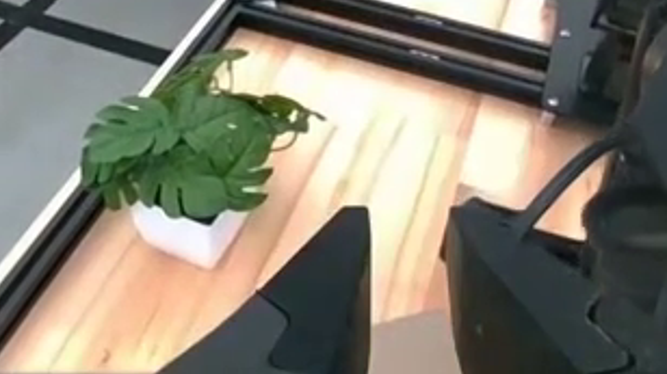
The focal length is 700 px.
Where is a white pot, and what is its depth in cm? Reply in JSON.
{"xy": [180, 236], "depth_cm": 47.3}
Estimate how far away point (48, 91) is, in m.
1.80
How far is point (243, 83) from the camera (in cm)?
64.1
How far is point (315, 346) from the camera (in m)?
0.06
